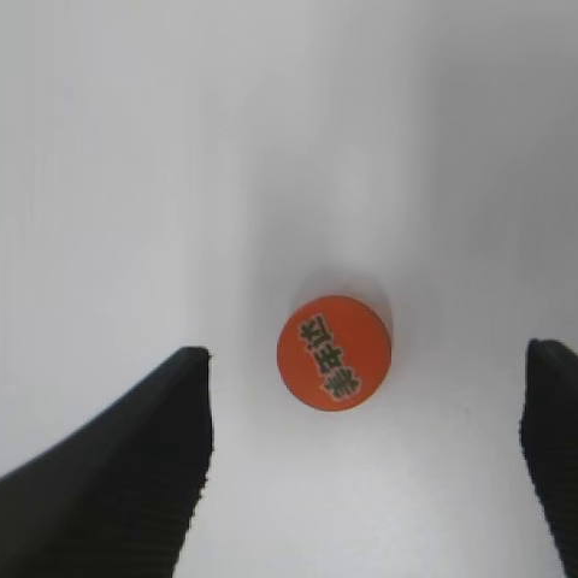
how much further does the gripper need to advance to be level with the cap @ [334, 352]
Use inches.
~1.0 inches
